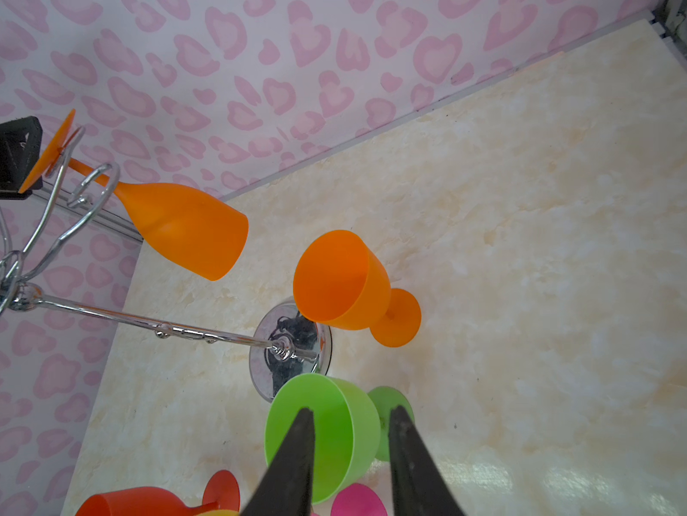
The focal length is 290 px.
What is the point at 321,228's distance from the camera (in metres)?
0.518

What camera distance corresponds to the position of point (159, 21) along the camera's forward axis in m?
0.421

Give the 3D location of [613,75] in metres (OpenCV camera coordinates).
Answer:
(0.350, -0.222, 0.367)

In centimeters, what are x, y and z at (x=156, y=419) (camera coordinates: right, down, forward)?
(-35.1, 28.3, 54.6)

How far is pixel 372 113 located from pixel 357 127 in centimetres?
3.9

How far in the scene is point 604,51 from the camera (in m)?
0.383

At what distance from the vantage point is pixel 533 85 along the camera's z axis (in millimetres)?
417

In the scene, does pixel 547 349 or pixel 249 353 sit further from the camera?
pixel 249 353

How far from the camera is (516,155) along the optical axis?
1.286ft

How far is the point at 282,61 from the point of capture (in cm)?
46.2

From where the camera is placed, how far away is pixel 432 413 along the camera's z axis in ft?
1.081

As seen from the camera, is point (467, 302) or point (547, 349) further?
point (467, 302)

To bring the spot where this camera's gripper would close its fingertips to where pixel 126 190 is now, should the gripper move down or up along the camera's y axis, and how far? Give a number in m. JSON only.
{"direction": "up", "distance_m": 0.111}

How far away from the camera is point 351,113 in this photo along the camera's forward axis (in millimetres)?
540

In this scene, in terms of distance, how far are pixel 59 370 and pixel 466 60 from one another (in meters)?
1.045

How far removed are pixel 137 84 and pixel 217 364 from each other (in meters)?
0.473

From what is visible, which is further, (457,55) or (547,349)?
(457,55)

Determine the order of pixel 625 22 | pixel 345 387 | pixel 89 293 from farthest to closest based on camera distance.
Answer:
pixel 89 293
pixel 625 22
pixel 345 387

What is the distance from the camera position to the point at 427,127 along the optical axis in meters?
0.484

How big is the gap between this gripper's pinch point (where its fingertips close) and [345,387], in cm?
14.1

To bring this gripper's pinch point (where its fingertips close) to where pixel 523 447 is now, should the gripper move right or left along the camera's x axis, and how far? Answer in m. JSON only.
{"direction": "right", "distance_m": 0.178}

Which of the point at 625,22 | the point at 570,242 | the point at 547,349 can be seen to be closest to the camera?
the point at 547,349

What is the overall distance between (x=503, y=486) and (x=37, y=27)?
811mm

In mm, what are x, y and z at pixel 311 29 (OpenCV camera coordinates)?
(-46, -313, 424)

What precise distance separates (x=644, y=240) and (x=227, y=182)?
0.737 meters

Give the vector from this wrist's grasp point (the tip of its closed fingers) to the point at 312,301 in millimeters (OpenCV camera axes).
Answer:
(-31, -11, 187)

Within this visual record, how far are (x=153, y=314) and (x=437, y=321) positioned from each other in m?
0.641
